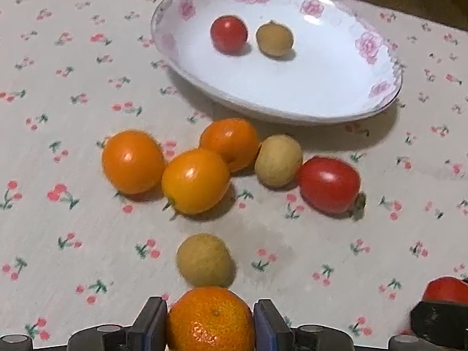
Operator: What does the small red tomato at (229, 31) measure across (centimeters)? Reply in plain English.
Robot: Width-wise, the small red tomato at (229, 31) comes in at 2.7cm.
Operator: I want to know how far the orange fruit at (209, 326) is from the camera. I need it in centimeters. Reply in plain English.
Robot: The photo places the orange fruit at (209, 326) at a depth of 14.1cm.
